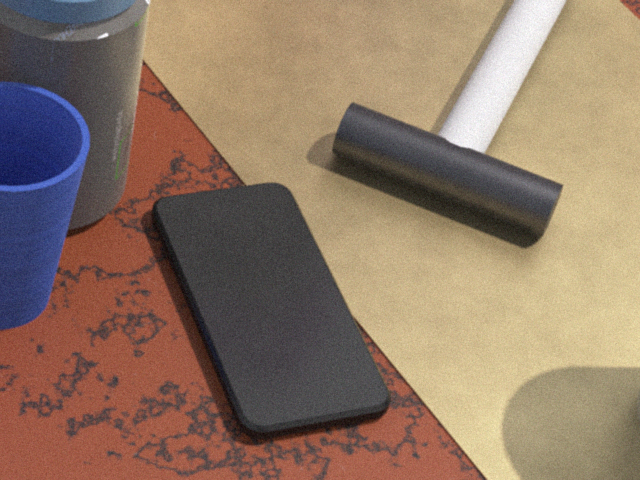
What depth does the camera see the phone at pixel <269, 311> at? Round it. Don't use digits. Eighty-eight centimetres
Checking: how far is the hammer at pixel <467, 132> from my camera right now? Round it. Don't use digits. Ninety-six centimetres
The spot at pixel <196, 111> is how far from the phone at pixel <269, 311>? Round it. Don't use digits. Fourteen centimetres
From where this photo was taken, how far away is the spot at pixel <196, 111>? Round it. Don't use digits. Ninety-eight centimetres
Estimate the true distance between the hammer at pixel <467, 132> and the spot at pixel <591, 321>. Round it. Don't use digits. Eleven centimetres
